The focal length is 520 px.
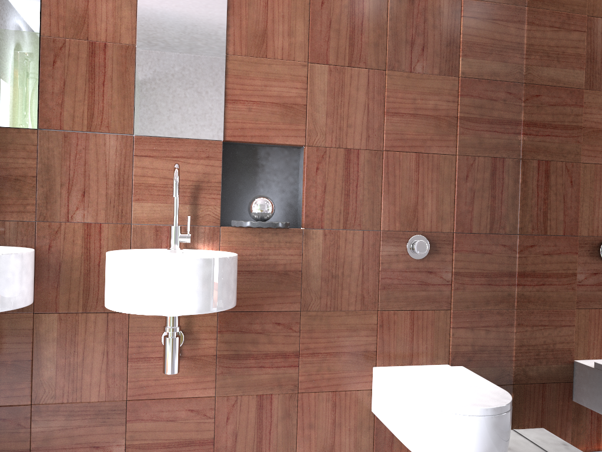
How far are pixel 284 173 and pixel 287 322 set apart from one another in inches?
23.3

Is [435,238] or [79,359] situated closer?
[79,359]

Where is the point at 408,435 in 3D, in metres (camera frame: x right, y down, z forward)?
(0.36, 0.70, 1.74)

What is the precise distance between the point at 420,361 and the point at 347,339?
324 millimetres

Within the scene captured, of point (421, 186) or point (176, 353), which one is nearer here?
point (176, 353)

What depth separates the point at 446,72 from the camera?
212cm

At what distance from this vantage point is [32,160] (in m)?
1.79

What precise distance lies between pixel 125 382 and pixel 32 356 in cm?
33

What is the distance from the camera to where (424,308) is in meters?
2.12

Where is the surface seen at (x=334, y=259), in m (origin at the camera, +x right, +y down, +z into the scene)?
(0.13, 0.13, 2.03)

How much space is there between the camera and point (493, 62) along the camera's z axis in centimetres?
216

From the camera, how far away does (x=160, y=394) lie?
6.24 ft

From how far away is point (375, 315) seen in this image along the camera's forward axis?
208 cm

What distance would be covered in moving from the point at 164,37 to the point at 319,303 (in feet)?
3.73

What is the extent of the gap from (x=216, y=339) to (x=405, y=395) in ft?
2.33

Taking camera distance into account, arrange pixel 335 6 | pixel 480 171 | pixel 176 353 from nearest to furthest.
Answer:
pixel 176 353, pixel 335 6, pixel 480 171

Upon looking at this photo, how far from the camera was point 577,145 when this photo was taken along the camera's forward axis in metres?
1.88

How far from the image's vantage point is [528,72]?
2.16 metres

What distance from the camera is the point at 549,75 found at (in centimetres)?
204

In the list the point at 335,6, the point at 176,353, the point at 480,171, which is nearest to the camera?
the point at 176,353

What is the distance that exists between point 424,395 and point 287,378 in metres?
0.56

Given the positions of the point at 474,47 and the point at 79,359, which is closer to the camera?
the point at 79,359

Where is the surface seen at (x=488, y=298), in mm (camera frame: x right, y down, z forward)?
(782, 302, 2172)
